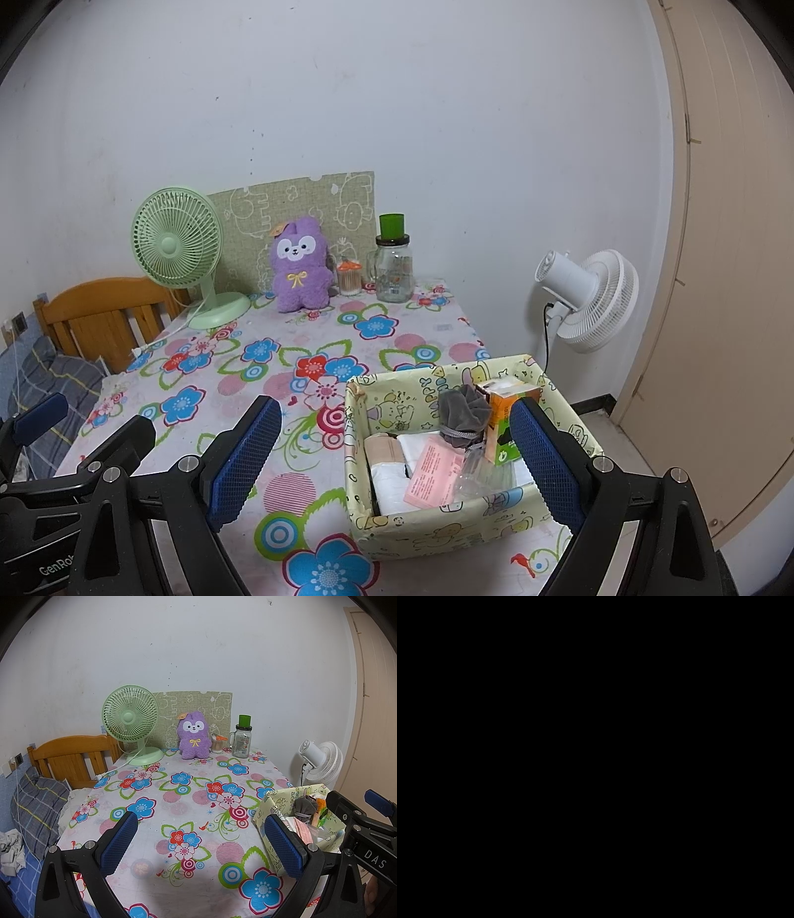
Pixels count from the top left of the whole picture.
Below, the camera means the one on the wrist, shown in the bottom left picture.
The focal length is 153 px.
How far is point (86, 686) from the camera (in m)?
0.551
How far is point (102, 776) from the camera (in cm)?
51.1
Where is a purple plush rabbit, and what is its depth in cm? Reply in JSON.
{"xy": [195, 737], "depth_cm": 62.6}
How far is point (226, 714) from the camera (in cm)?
70.5
